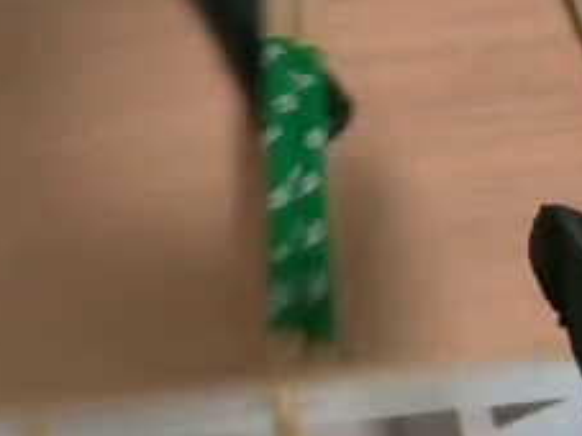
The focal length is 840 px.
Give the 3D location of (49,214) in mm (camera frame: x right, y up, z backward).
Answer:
(-60, 1, -203)

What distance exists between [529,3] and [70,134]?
0.127 m

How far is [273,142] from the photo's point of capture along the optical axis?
203mm

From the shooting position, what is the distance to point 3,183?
0.205m

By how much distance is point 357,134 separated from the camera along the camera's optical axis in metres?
0.219

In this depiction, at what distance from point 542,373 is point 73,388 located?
10.6cm

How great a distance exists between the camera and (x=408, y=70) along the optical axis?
8.99 inches

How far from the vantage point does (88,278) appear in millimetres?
197

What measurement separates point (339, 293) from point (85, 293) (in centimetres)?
6.0

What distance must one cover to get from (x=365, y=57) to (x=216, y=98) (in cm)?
4.1

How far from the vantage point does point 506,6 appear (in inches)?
9.39

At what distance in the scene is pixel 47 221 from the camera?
20.2 cm

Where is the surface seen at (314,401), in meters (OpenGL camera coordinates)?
(0.005, -0.042, -0.192)

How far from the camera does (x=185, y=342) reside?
193 mm

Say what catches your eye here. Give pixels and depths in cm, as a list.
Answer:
- green-banded chopsticks (293, 173): 20.1 cm
- table (8, 275): 19.5 cm
